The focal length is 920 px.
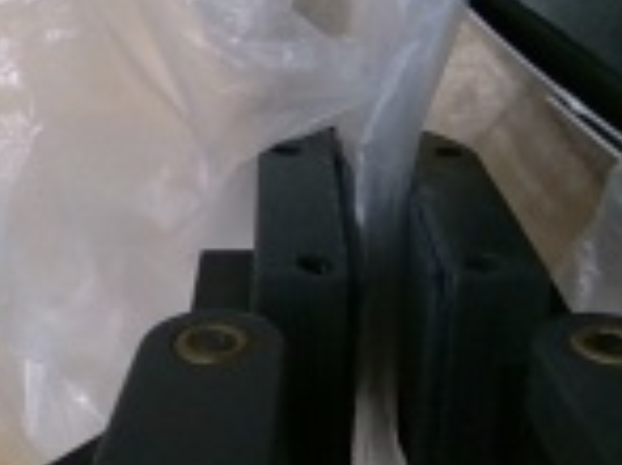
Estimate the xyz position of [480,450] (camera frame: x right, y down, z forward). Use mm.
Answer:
(15, 20, 85)

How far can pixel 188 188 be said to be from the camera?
13.2cm

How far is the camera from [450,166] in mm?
101

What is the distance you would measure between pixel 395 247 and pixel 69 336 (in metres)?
0.065

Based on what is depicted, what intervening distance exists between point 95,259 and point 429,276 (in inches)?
2.78

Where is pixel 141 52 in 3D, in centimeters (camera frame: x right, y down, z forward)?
(-2.5, -2.7, 13.6)

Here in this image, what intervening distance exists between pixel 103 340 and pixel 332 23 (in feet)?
0.196

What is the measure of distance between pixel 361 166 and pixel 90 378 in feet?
0.203

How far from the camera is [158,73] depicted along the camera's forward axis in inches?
5.32

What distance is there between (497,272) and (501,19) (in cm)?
4.1

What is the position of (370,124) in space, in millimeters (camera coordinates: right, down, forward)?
(7, -13, 111)

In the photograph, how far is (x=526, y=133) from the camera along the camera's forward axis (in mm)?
132

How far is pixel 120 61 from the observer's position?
138mm

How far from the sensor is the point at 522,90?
0.132 metres

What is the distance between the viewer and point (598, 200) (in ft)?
0.391

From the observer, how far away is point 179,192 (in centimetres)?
13.3

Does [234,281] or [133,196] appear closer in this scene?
[234,281]

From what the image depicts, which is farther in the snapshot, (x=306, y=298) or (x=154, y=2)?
(x=154, y=2)

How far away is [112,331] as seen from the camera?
141mm
